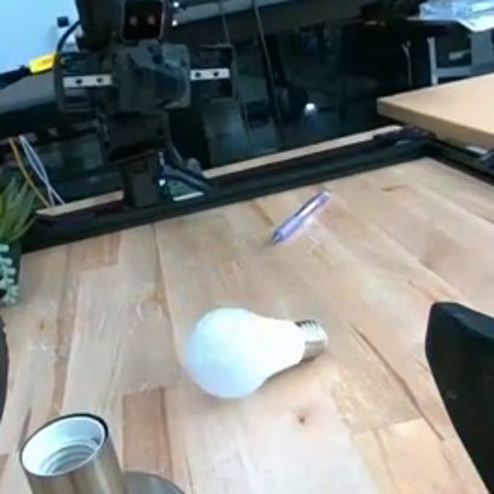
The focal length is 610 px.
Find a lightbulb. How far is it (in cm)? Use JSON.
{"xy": [244, 350], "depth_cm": 38.1}
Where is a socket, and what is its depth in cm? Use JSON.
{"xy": [84, 474], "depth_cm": 23.5}
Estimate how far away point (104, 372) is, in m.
0.468
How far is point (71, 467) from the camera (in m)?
0.237
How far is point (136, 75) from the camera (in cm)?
56.2
